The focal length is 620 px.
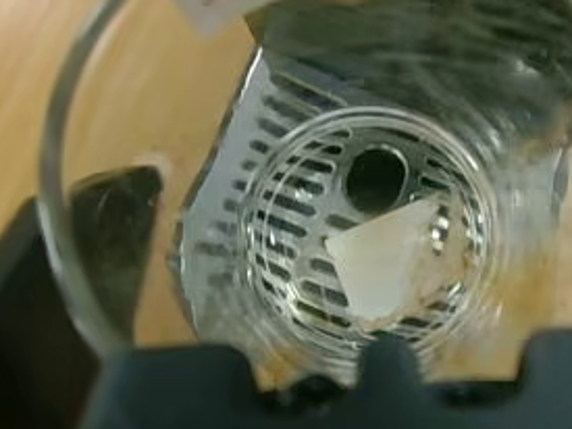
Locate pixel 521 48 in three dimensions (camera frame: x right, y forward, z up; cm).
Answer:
(3.9, 9.9, 2.8)

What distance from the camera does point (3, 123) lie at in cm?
20.2

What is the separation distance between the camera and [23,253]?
0.286 feet

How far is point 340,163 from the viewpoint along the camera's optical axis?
0.15 meters

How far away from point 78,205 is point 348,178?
7.4cm

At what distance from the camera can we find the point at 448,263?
0.14m

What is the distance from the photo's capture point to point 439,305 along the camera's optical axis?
0.15 metres

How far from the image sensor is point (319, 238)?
15.3 centimetres

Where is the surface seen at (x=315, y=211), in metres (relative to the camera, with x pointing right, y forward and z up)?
(0.007, 0.154, 0.001)

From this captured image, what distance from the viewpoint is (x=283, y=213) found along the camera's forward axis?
154mm

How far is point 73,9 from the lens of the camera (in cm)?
20.6

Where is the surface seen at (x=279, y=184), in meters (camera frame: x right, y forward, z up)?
(-0.001, 0.154, 0.007)

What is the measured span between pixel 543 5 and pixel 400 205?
0.07 m

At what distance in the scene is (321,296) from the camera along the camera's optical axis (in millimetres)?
151
